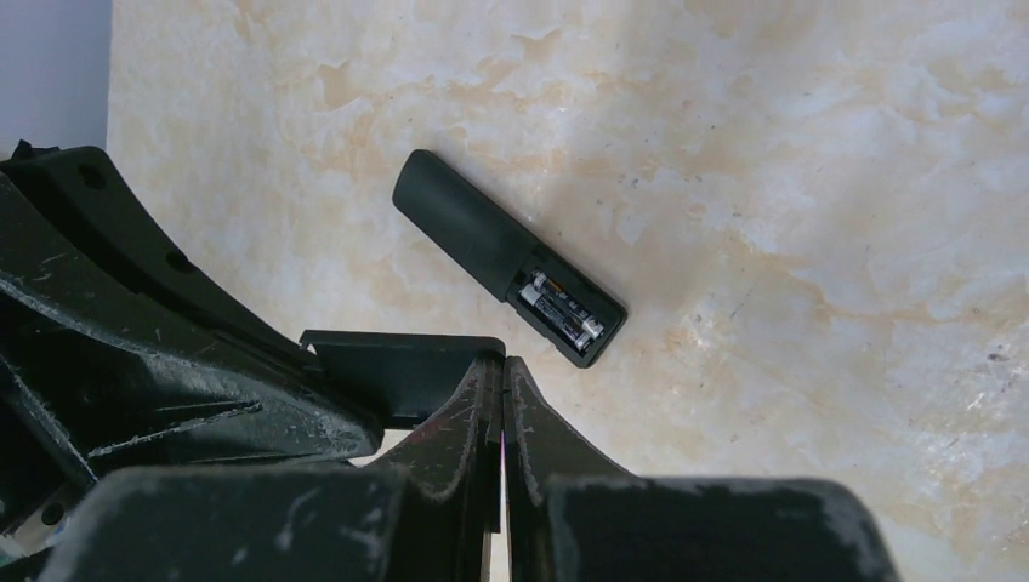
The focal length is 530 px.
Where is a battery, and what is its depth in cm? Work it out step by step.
Pixel: (562, 321)
Opposite edges: (525, 286), (586, 344)
Apparent size = sqrt((586 - 525)^2 + (344 - 286)^2) = 84 px
Physical size ≈ 4.2 cm
Depth = focal length * physical size / apparent size = 530 * 4.2 / 84 = 26.5 cm
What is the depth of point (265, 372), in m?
0.149
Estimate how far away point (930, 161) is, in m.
0.180
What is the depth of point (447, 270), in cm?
30.7
